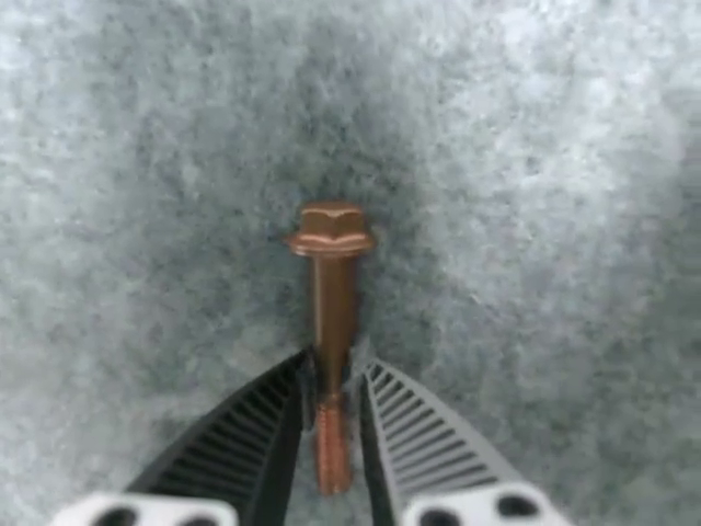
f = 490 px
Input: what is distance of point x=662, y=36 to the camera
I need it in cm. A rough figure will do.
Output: 10
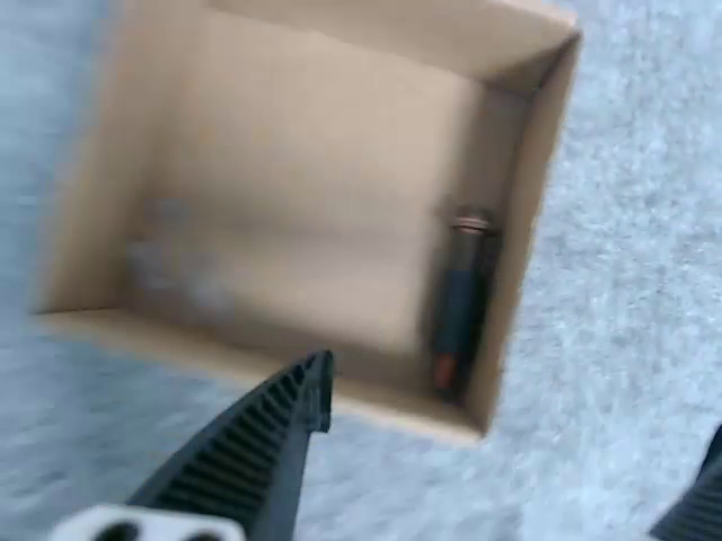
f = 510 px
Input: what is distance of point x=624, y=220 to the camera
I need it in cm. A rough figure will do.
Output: 22
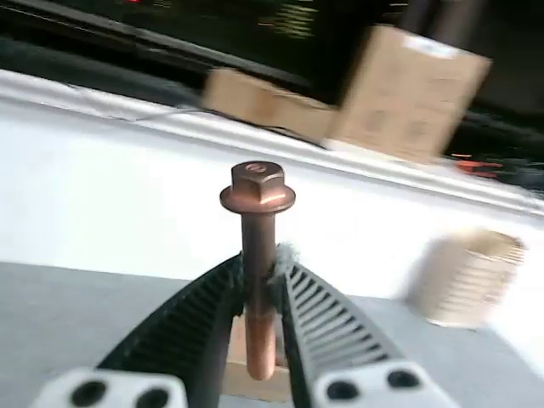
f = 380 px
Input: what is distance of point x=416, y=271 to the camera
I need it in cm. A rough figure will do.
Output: 75
